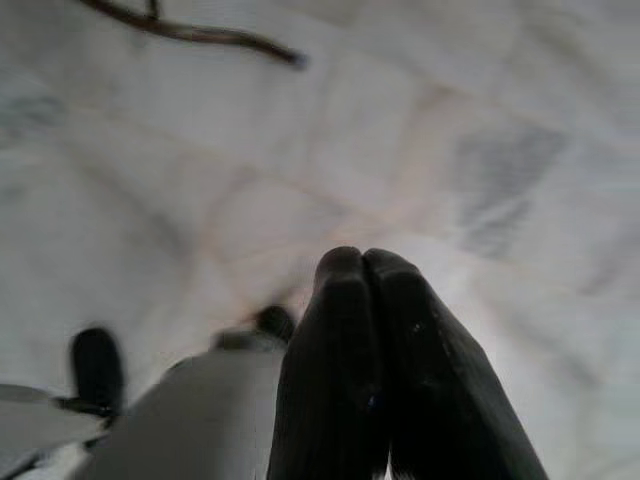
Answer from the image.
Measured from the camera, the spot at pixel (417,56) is 74.2 centimetres away.
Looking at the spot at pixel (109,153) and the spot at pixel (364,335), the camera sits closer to the spot at pixel (364,335).
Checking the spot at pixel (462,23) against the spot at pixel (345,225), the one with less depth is the spot at pixel (345,225).
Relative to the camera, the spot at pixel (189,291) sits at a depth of 63.0 centimetres.
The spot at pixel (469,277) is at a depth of 64.3 centimetres.
